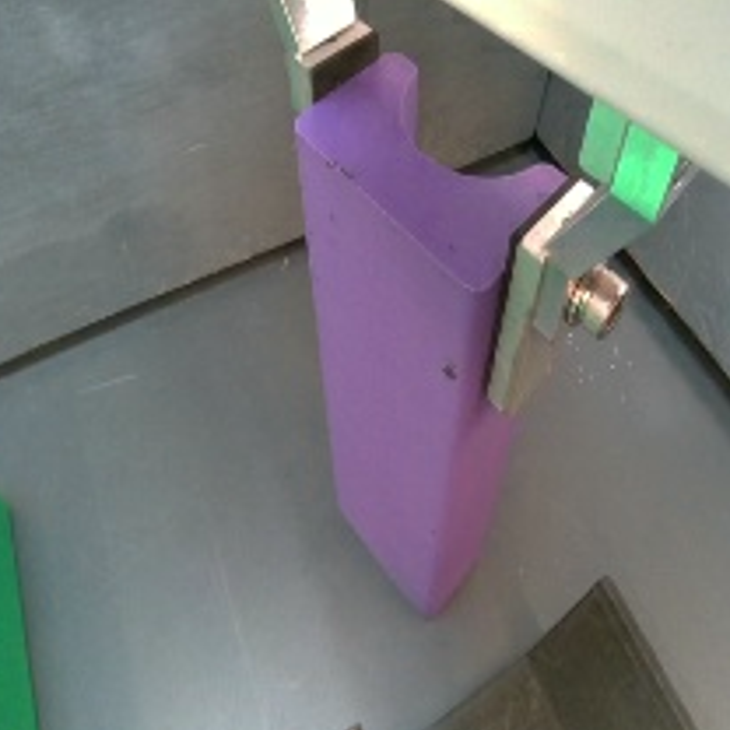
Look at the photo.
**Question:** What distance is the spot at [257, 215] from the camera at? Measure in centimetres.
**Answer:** Around 31.4 cm.

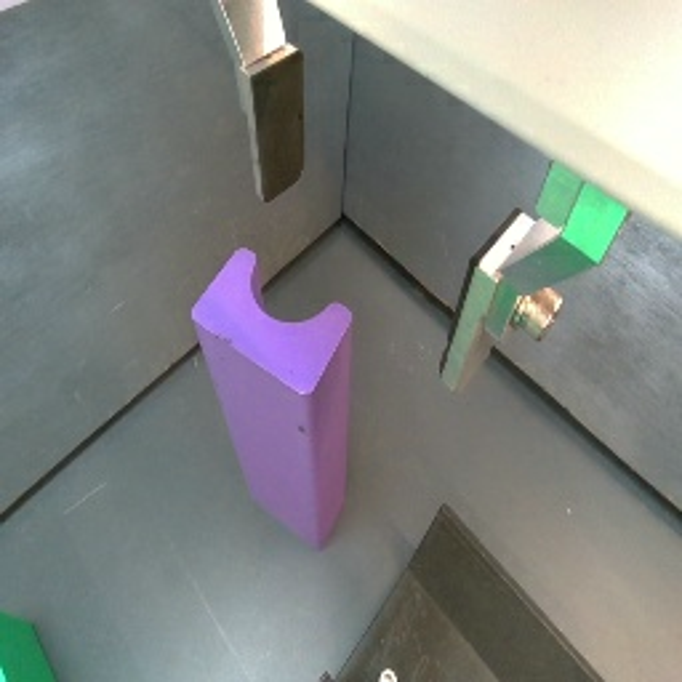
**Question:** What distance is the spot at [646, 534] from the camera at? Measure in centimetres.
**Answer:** Around 27.7 cm.

